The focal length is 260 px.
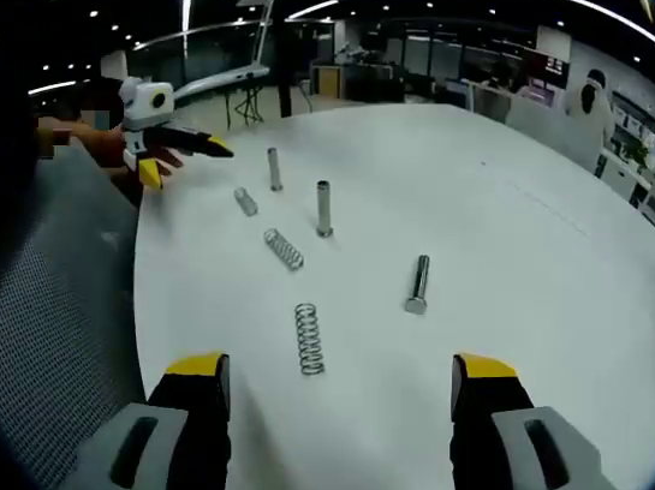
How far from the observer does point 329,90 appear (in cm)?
436.7

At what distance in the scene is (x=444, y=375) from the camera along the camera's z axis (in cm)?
14.5

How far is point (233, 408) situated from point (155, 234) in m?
0.250

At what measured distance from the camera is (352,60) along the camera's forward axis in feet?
12.994

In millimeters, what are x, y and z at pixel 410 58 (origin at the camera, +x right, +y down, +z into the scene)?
(1532, -3517, 3645)

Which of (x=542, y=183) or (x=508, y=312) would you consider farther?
(x=542, y=183)

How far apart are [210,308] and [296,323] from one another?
7.7 cm

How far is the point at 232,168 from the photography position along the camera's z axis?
16.22 inches

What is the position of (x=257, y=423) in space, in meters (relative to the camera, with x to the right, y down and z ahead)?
(-0.045, 0.112, 0.127)

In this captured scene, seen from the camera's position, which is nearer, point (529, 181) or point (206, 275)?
point (206, 275)

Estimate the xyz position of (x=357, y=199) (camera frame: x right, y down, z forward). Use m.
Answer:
(0.038, -0.057, 0.315)

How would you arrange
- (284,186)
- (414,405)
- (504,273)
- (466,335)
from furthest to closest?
(284,186) → (504,273) → (466,335) → (414,405)

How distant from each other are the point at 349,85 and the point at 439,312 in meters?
5.077

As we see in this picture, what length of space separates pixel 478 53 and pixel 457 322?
426.6 cm

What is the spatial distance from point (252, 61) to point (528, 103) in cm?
107.7

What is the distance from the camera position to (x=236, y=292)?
20.9 centimetres

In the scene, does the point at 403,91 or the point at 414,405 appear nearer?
the point at 414,405

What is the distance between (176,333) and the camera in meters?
0.177

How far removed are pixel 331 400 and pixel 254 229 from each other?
7.74 inches

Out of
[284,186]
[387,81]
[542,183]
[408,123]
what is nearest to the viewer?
[284,186]

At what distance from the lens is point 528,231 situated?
0.263 metres

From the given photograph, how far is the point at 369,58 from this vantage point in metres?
3.878

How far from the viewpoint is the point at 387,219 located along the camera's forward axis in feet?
0.926
